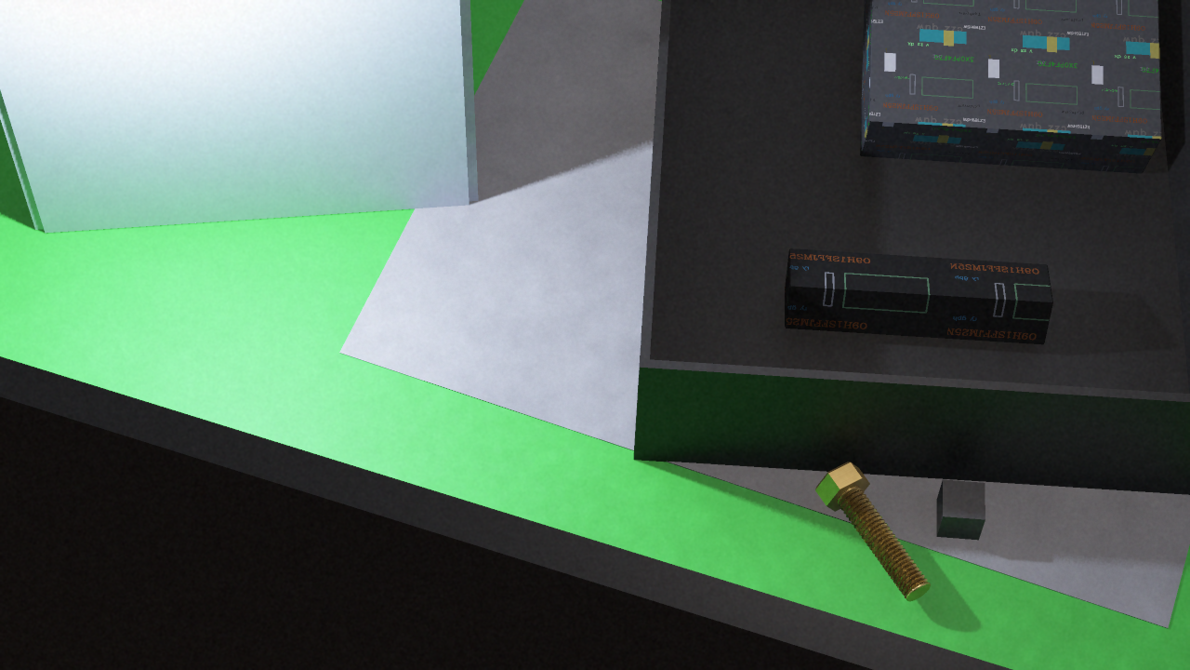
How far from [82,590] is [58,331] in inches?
18.14

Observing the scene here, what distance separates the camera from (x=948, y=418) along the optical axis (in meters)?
1.51

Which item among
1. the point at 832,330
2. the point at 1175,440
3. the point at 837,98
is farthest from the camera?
the point at 837,98

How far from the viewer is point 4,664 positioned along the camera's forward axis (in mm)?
1343

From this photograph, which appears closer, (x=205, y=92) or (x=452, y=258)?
(x=205, y=92)

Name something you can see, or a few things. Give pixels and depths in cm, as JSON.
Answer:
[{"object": "bolt", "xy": [871, 528], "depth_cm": 152.8}, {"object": "box", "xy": [918, 296], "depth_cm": 160.1}]

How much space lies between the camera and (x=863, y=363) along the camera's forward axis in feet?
5.33

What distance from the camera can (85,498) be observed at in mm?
1108

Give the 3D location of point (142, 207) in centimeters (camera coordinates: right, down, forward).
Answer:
(-33.2, -9.4, 166.3)

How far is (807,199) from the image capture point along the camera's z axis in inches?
67.16

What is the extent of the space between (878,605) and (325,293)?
0.46 metres

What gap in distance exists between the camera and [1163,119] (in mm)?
1753

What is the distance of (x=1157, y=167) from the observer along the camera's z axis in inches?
68.07

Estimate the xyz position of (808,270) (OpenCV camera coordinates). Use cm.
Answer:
(15.2, -4.6, 161.6)

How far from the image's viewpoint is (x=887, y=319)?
161.7cm

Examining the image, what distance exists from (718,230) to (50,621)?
630mm

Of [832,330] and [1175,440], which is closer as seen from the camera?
[1175,440]

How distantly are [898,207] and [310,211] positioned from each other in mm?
441
